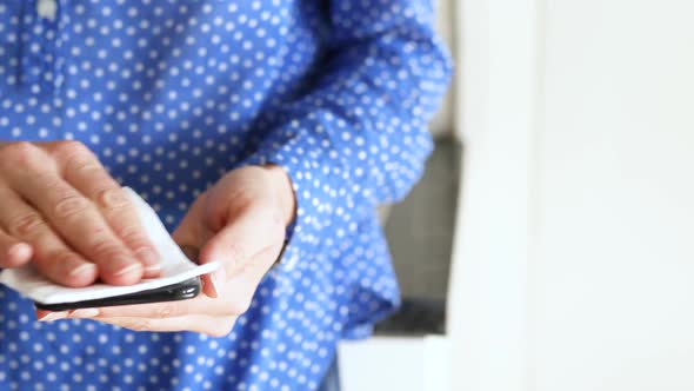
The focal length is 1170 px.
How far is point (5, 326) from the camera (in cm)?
114.7
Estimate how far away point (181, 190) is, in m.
1.151
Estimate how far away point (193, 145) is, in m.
1.149
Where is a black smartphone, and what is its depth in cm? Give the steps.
Pixel: (134, 298)
Edge pixels: (37, 307), (201, 287)
Size in the image = sqrt((201 - 37)^2 + (307 - 287)^2) = 165 px
Actual size ≈ 11.5 cm
Distance = focal length * actual size / size in the image = 1170 * 11.5 / 165 = 81.5 cm
